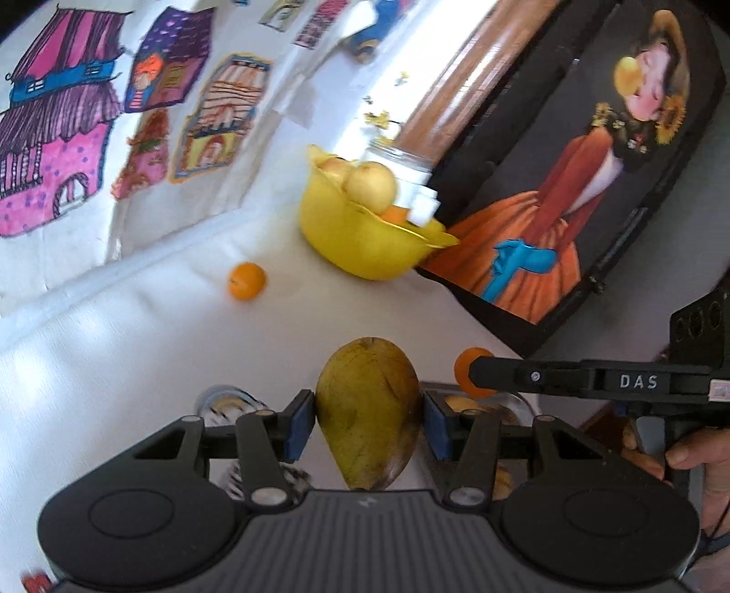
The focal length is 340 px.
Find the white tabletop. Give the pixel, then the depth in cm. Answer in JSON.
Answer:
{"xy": [136, 356], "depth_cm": 18.1}

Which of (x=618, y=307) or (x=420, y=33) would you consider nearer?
(x=420, y=33)

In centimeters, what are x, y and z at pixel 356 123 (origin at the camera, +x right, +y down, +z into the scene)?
(-1.6, -25.9, 40.3)

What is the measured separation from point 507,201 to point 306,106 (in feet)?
1.985

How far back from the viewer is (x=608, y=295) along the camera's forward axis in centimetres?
122.0

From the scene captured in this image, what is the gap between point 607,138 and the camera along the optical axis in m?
0.657

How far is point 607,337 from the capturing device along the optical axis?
1.117 meters

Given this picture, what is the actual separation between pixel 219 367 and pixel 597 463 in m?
0.222

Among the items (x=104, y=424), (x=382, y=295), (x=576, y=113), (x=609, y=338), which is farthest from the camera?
(x=609, y=338)

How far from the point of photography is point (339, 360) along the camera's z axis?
0.151m

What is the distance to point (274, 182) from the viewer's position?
37.3 cm

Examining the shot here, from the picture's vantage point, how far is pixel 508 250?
0.862m

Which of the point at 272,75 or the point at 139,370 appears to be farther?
the point at 272,75

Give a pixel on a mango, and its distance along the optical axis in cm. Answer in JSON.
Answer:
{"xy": [368, 411], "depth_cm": 13.5}

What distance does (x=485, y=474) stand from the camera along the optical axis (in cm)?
6.5

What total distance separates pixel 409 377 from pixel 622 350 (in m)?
1.271

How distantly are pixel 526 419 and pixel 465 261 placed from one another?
57.0 cm

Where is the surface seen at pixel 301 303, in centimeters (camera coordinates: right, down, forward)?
(-6.4, -1.3, 32.4)

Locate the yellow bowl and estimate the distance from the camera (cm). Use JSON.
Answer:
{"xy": [360, 247], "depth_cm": 36.5}

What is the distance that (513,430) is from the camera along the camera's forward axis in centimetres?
9.6
